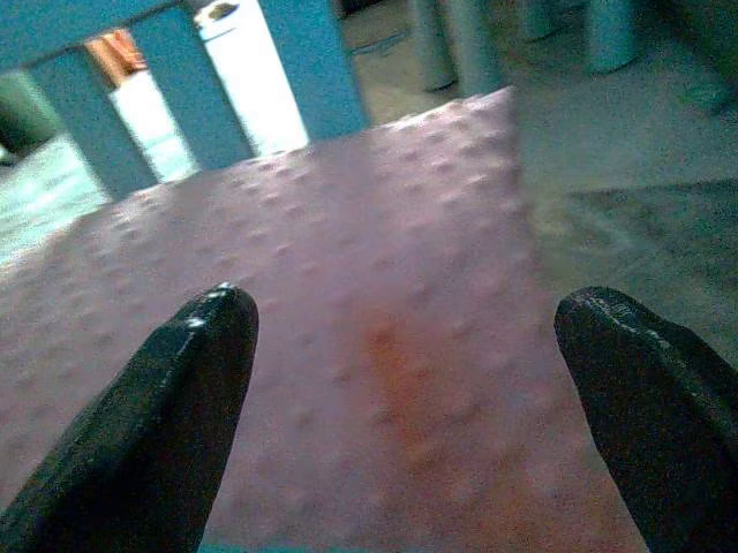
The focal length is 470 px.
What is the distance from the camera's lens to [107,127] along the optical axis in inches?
14.33

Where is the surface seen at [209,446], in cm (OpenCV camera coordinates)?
(-2.6, 2.8, 7.6)

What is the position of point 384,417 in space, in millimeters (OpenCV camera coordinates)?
(5, 42, 137)

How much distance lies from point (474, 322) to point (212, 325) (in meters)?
0.092

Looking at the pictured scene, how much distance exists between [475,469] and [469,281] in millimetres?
60

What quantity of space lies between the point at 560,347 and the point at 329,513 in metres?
0.080

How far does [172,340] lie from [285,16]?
275 mm

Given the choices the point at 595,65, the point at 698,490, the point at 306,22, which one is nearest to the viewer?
the point at 698,490

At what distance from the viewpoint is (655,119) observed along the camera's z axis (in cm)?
81.1

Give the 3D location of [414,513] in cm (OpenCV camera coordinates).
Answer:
(1.3, 6.7, 13.0)

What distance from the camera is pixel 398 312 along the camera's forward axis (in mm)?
161

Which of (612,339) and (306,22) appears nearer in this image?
(612,339)

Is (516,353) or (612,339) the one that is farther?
(516,353)

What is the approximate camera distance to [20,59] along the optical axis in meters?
0.332

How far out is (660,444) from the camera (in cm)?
7.0

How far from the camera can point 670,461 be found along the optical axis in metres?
0.068

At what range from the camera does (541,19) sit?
41.45 inches

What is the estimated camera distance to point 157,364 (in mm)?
69

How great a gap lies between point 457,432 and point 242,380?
67 mm

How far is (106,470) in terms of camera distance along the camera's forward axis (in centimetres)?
5.7

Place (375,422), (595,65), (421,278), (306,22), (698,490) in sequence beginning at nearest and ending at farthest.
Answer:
(698,490)
(375,422)
(421,278)
(306,22)
(595,65)

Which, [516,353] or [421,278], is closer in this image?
[516,353]

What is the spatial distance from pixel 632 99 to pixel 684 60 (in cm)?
12.8
